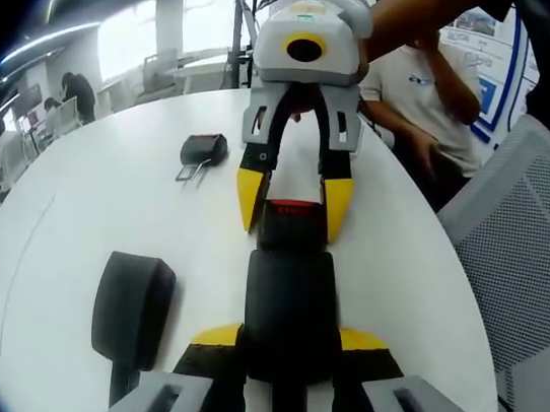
Question: Which is closer to where the photo was taken from, the point at 225,107 or the point at 401,359?
Answer: the point at 401,359

Question: 0.13 m — is the point at 245,112 closer than that to the camera?
Answer: no

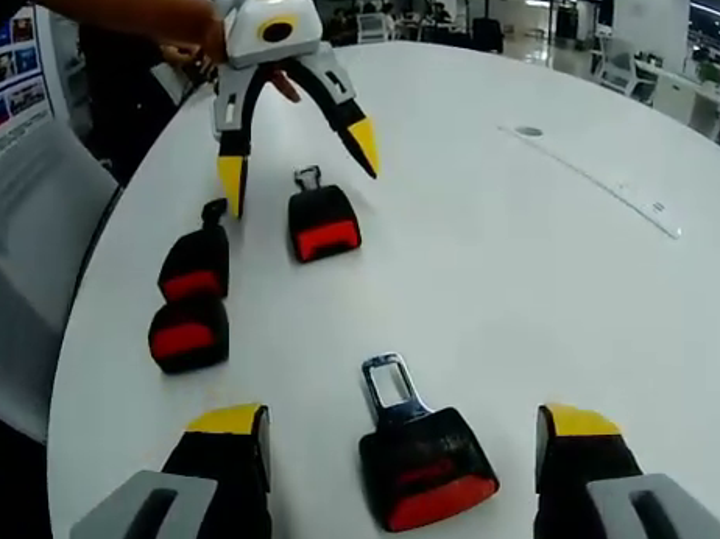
Question: Which is closer to where the photo was taken from, the point at 491,206 or the point at 223,158?
Answer: the point at 223,158

Question: 0.5 m — is the point at 158,204 closer than that to the camera?
Answer: yes

